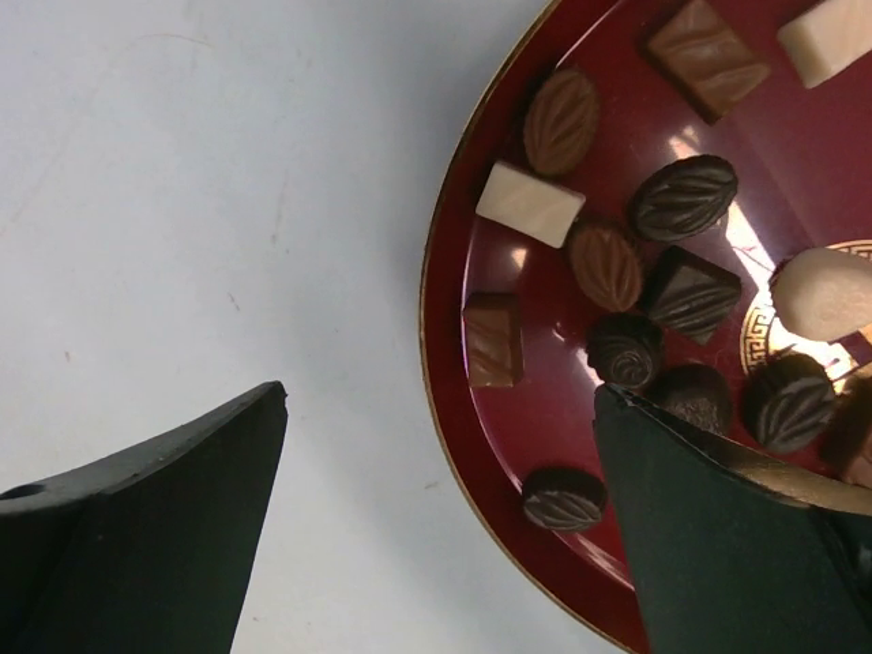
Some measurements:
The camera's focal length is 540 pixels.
Query: Determine if the end effector, advanced 3.7 cm along its pointing direction, would still be short of the chocolate located at (698, 51).
Result: yes
Query: What's the forward offset of the red plate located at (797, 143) from the fingertips along the tool axis in centimeters?
Result: 7.3 cm
Query: The chocolate located at (698, 51), relative to the gripper: left side or right side?
Result: right
Query: How far apart sideways are the gripper tips and the red plate, and in what direction in centimeters?
Result: right 11.6 cm
